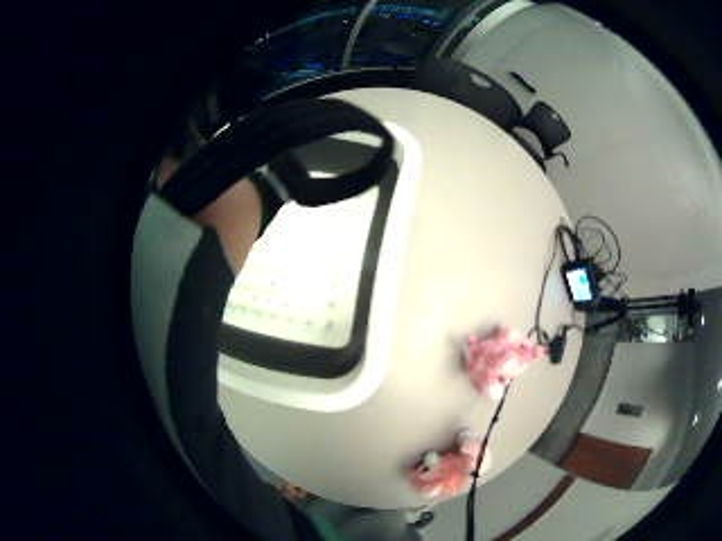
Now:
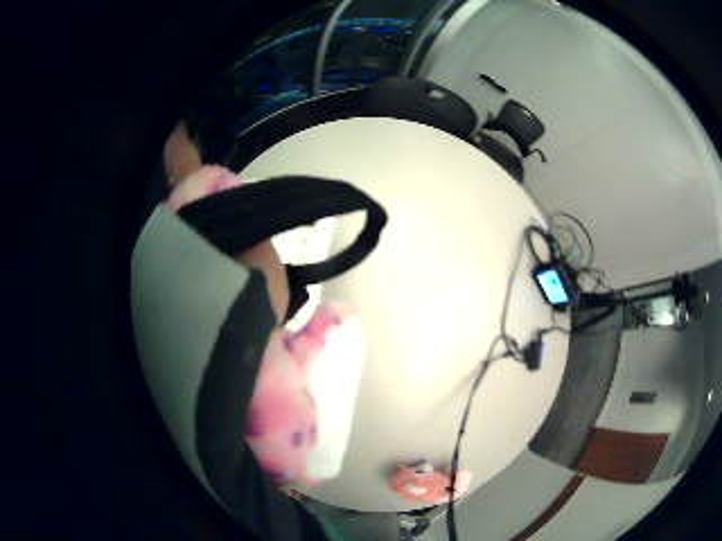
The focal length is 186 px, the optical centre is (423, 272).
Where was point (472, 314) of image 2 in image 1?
[516, 302]
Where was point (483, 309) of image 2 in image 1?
[525, 299]
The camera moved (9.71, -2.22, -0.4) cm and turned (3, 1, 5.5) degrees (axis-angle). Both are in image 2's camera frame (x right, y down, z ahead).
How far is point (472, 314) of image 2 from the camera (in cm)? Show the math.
Match in image 1: (516, 302)
Lens distortion: too large to triangulate
Depth ≈ 35.9 cm
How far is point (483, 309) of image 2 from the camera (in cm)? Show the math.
Match in image 1: (525, 299)
Lens distortion: too large to triangulate
Depth ≈ 37.2 cm
